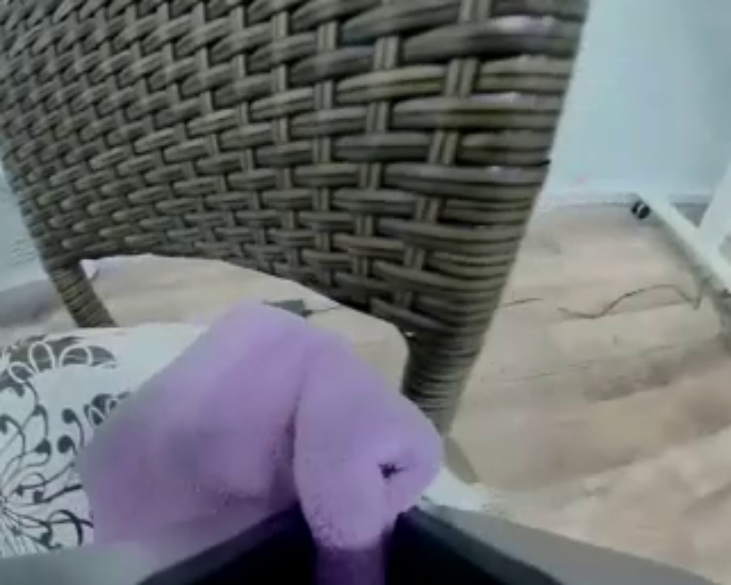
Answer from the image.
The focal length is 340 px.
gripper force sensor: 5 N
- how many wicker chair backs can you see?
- there's just one wicker chair back.
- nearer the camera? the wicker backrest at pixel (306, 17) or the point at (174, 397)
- The wicker backrest at pixel (306, 17)
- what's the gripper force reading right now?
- the gripper force reads 5 N.
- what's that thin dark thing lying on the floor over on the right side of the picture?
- it looks like a thin cable or cord.
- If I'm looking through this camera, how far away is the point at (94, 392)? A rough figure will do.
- Approx. 14 cm
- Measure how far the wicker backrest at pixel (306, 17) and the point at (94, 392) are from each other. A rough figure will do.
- Approx. 19 cm
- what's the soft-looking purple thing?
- it looks like a bunched-up piece of cloth.
